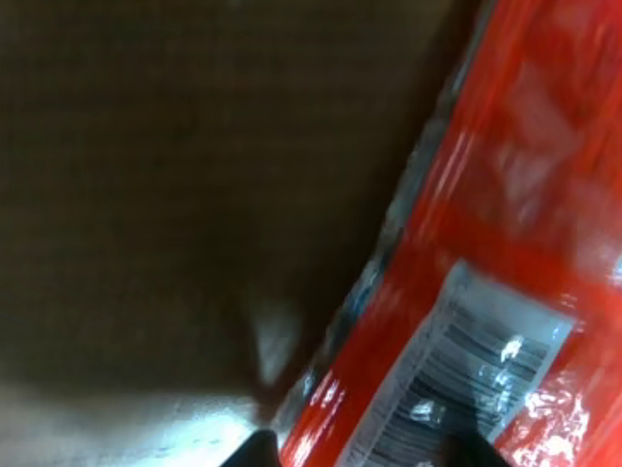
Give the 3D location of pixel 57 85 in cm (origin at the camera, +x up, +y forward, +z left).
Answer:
(2.3, 9.1, 3.9)

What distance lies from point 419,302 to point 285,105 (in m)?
0.041

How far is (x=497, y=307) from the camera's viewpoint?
0.094m

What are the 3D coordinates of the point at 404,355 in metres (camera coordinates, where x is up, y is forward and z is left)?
(-0.021, 0.096, -0.016)

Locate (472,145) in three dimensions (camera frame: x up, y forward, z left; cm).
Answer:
(1.4, 9.1, -2.7)

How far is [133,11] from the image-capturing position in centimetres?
9.0

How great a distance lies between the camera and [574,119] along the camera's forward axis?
9.0 cm

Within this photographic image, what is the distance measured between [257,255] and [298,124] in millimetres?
24

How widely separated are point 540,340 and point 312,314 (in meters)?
0.042

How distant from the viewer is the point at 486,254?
0.093 metres

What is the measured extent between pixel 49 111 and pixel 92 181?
12 mm

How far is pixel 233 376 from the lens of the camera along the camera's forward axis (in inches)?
4.25

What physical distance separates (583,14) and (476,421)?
0.235 ft

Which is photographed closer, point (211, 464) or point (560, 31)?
point (560, 31)

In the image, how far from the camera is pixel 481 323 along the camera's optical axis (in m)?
0.094

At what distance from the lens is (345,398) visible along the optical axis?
9.9cm

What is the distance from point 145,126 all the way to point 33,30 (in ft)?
0.067

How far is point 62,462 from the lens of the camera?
0.107 metres

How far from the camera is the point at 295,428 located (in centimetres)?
10.3
